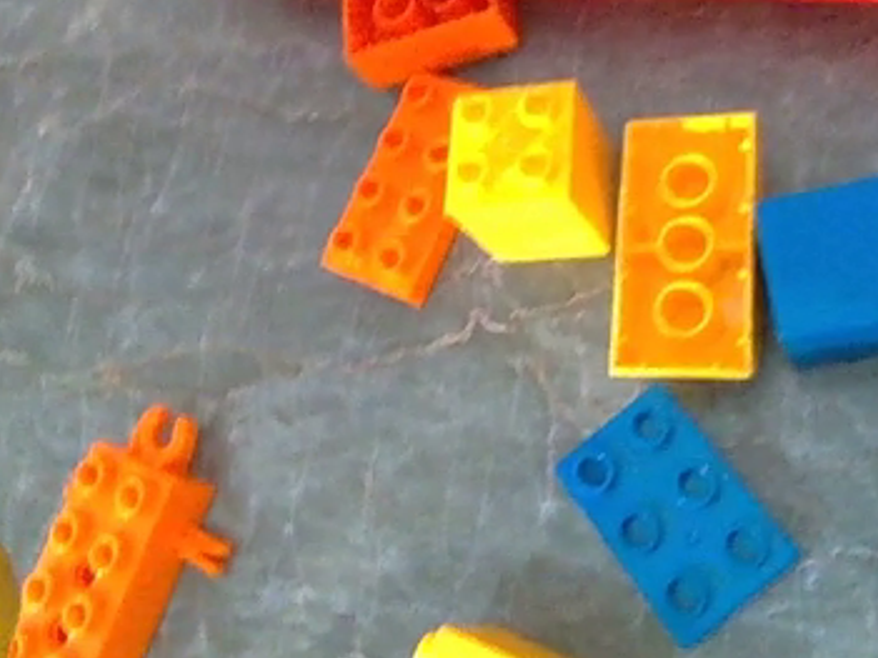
Operator: Would the blue flat brick @ x=679, y=514 survive a crop that discards the right half of the image?
Robot: No
Operator: If this photo were flipped horizontally, which side would the blue flat brick @ x=679, y=514 be on, left or right?
Robot: Left
